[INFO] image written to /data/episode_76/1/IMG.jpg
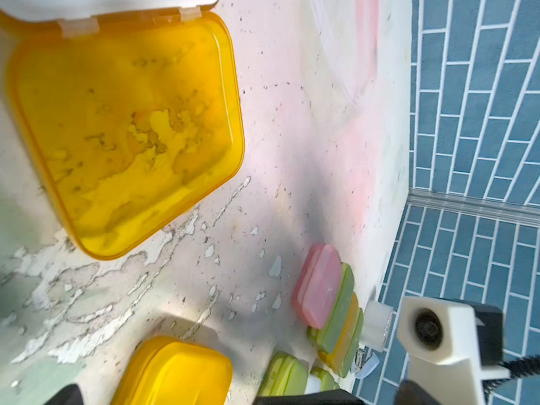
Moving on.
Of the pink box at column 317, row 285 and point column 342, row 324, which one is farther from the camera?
Point column 342, row 324

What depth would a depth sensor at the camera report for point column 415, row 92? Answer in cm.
Approximately 69.1 cm

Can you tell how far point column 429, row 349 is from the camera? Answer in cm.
Approximately 16.6 cm

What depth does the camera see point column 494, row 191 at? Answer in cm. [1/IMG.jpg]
Approximately 86.0 cm

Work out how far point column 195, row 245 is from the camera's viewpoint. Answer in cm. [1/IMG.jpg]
Approximately 16.9 cm

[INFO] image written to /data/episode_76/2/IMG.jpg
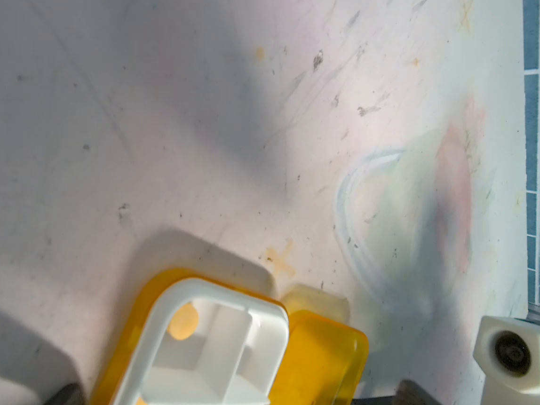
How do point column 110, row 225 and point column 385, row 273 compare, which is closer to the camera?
Point column 110, row 225

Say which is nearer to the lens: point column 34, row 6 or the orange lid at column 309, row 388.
Point column 34, row 6

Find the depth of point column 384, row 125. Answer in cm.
Approximately 19.0 cm

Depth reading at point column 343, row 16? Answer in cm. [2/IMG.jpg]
Approximately 14.7 cm

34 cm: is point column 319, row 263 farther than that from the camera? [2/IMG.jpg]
No

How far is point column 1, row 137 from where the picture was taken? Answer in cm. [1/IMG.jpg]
Approximately 8.5 cm

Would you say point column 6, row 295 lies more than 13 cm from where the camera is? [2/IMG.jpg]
No

